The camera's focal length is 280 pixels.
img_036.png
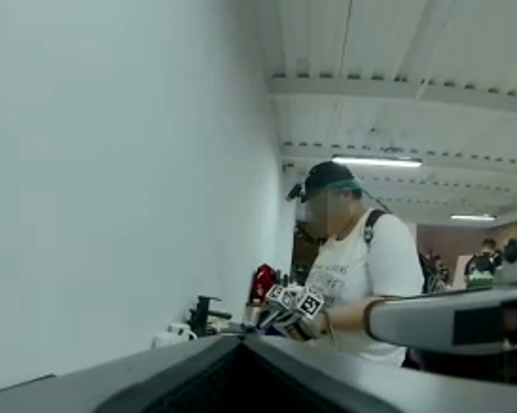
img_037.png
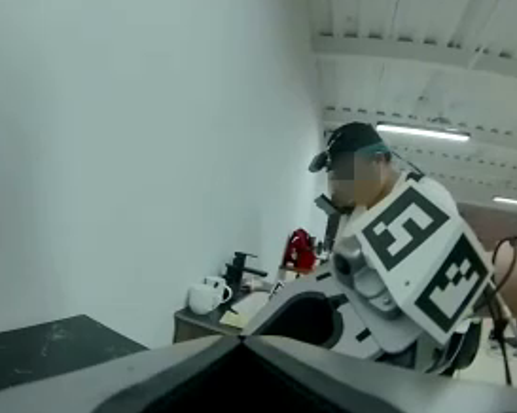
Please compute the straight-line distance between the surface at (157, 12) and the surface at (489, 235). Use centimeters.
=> 758
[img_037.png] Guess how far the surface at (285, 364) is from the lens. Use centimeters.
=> 9
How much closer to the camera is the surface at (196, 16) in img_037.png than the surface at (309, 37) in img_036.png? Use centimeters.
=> 157
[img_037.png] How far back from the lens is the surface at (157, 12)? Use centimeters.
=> 52
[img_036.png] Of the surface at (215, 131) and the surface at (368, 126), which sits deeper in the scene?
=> surface at (368, 126)
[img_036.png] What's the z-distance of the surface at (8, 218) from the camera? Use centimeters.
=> 35
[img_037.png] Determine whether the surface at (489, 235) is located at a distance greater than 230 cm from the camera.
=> yes
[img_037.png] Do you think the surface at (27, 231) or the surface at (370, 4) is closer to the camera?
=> surface at (27, 231)
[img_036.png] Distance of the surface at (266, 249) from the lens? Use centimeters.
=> 349
